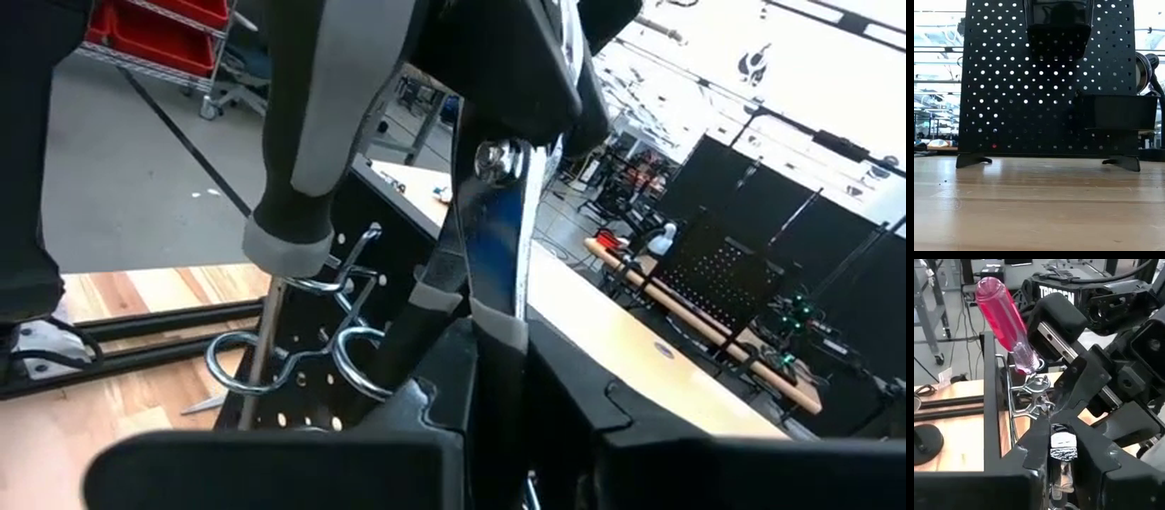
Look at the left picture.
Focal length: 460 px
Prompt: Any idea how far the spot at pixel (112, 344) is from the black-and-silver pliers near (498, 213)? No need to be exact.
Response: Roughly 0.6 meters.

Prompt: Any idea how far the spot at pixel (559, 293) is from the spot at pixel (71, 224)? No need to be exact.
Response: Roughly 1.9 meters.

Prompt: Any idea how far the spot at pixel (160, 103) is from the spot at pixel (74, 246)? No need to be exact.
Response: Roughly 1.7 meters.

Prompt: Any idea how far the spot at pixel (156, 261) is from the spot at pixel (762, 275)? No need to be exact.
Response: Roughly 2.6 meters.

